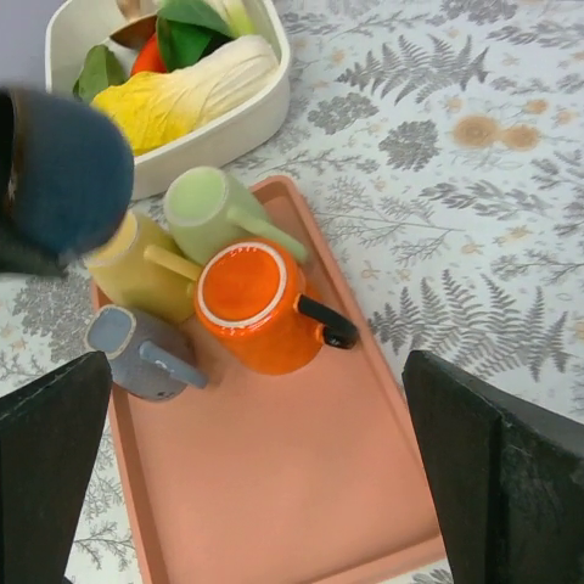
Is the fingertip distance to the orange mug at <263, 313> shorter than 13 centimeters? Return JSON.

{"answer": false}

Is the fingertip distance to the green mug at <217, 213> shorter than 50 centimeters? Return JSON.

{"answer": true}

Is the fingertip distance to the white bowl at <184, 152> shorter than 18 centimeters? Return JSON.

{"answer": false}

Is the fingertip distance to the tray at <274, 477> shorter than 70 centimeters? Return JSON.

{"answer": true}

